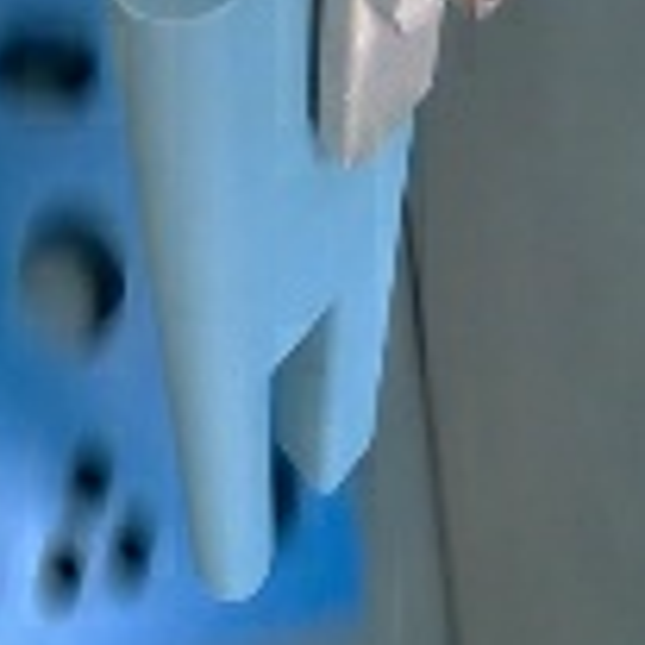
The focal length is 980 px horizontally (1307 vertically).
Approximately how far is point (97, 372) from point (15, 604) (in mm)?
71

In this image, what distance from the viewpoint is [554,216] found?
46.4 cm

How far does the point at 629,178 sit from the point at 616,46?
4.6 cm

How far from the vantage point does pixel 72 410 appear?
0.37 meters

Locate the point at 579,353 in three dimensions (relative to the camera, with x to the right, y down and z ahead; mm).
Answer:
(117, 10, 458)

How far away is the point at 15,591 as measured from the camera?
0.36 metres

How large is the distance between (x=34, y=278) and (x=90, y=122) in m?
0.06

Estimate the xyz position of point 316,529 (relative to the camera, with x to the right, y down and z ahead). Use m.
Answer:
(-0.003, 0.064, 0.411)

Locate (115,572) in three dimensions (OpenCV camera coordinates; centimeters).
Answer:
(-8.0, 7.2, 37.6)

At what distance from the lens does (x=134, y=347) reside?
387 millimetres

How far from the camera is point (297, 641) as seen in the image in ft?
1.49

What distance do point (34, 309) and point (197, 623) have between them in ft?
0.40

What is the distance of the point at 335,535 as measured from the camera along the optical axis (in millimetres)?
414

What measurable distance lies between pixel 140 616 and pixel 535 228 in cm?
22.6

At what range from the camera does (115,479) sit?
1.243 ft

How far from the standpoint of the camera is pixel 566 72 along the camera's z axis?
1.514 feet

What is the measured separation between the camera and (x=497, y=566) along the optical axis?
0.47m
